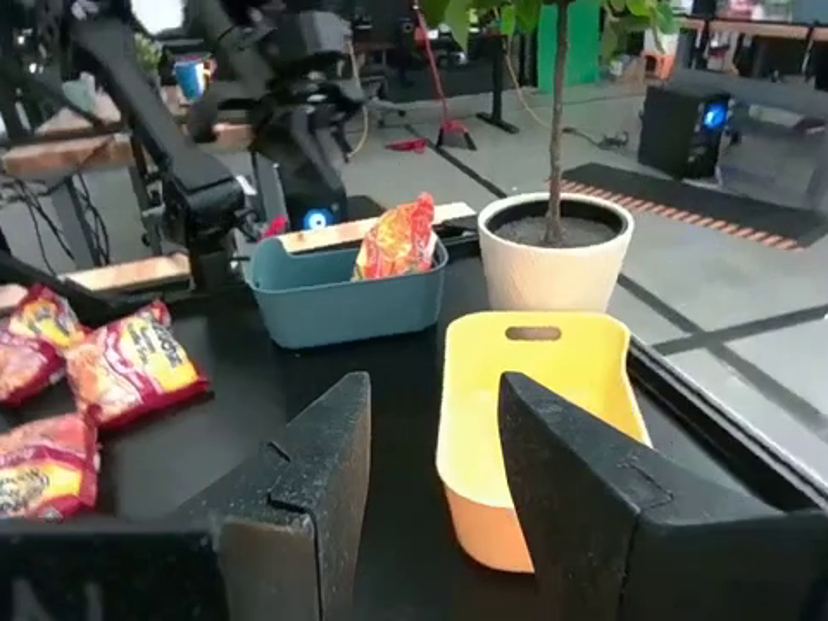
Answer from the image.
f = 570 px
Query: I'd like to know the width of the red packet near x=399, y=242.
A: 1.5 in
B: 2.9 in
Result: B
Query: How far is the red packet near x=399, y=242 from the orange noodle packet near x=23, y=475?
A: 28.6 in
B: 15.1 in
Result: B
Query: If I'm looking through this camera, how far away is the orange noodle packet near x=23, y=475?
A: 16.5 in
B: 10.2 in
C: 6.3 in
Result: A
